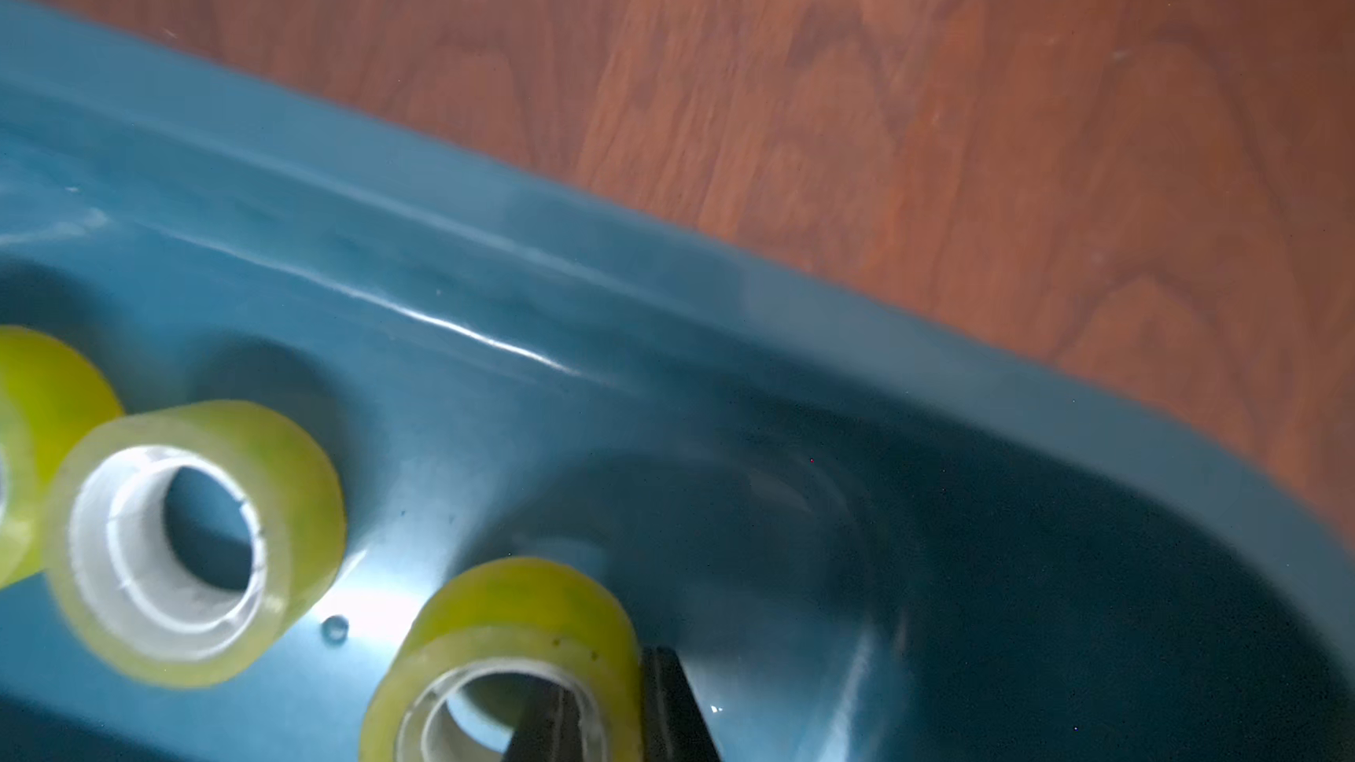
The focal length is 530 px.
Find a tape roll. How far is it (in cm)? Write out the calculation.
Location: (178, 632)
Edges: (172, 408), (219, 681)
Apparent size = sqrt((219 - 172)**2 + (681 - 408)**2) = 277 px
Real size ~ 4.6 cm
Distance from the camera = focal length * real size / apparent size = 530 * 4.6 / 277 = 8.8 cm
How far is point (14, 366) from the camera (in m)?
0.10
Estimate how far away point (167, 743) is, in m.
0.11
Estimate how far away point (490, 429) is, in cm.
10.3
